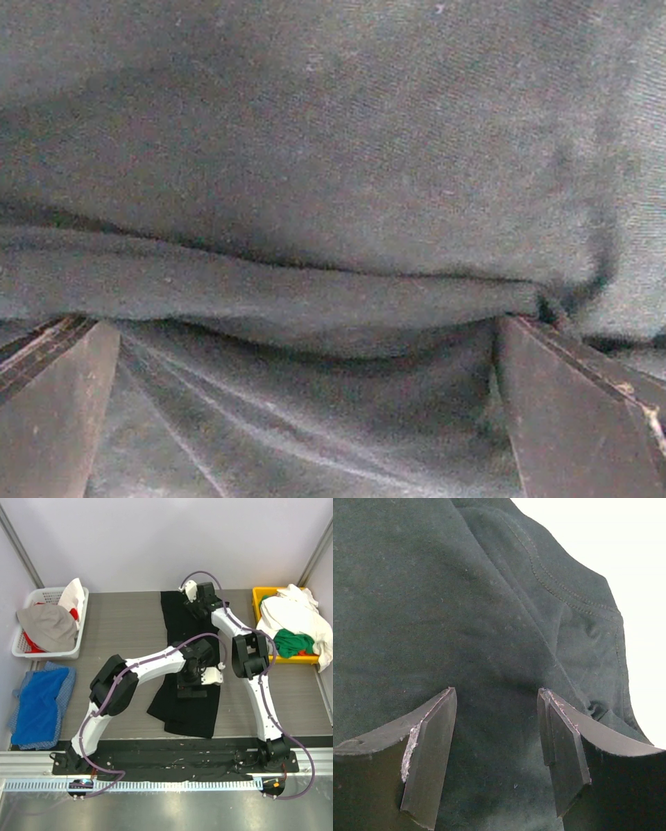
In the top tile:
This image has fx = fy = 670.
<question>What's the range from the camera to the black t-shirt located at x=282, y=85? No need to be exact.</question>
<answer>Approx. 11 cm.</answer>
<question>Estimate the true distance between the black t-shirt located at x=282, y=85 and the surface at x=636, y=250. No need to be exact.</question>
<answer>Approx. 7 cm.</answer>
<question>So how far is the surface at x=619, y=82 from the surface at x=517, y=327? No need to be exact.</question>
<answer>Approx. 5 cm.</answer>
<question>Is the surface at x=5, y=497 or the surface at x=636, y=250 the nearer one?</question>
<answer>The surface at x=5, y=497.</answer>
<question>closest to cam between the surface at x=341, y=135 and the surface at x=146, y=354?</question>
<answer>The surface at x=341, y=135.</answer>
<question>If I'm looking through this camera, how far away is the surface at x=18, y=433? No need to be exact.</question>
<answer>Approx. 10 cm.</answer>
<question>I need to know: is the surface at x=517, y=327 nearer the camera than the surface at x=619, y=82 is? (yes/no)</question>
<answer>No.</answer>
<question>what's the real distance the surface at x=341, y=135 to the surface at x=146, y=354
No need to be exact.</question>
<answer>Approx. 7 cm.</answer>
